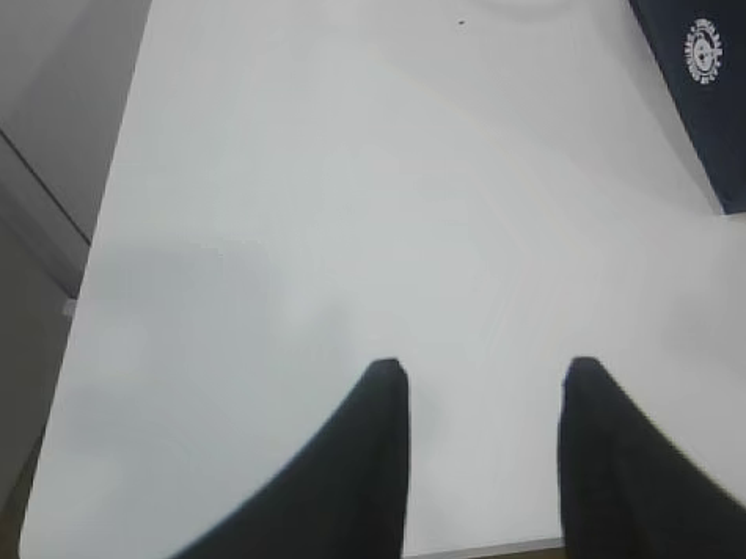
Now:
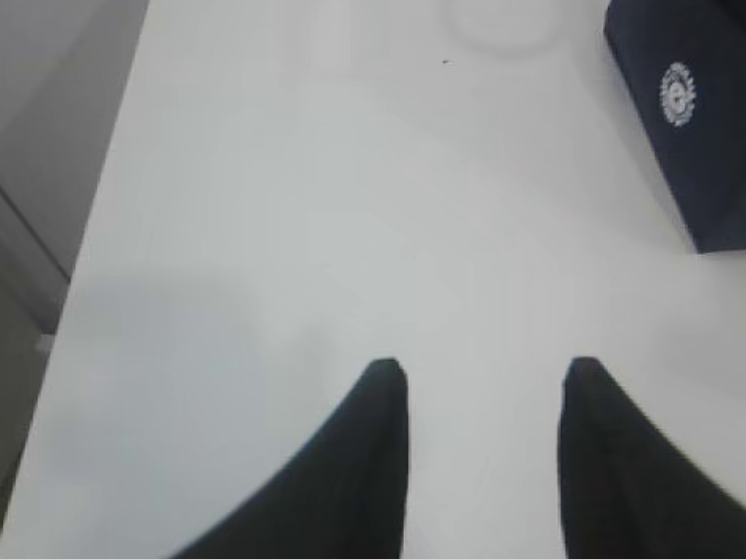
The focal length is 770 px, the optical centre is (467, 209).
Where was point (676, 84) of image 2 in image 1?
[701, 40]
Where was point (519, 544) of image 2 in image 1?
[543, 510]
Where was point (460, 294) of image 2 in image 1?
[480, 260]
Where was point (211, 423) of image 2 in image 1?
[232, 391]
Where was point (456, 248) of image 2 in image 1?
[475, 214]
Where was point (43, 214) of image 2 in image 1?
[61, 185]
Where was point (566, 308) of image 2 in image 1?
[588, 273]
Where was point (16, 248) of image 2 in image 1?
[36, 220]
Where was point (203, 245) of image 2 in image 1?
[220, 214]
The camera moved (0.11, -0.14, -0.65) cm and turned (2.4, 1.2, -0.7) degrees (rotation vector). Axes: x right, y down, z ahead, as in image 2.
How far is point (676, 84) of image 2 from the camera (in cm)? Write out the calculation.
Match in image 1: (701, 40)
Lens distortion: small
Corrected for the turn = (701, 40) rotated by (-2.4, -1.2, 0.7) degrees = (683, 77)
Shift in x = 683 - 676 = 7 px, too small to triangulate
Depth by eye ≈ 34.1 cm
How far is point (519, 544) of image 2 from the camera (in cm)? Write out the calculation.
Match in image 1: (543, 510)
Lens distortion: small
Corrected for the turn = (543, 510) rotated by (-2.4, -1.2, 0.7) degrees = (524, 548)
Shift in x = 524 - 519 = 5 px, too small to triangulate
Depth by eye ≈ 26.8 cm
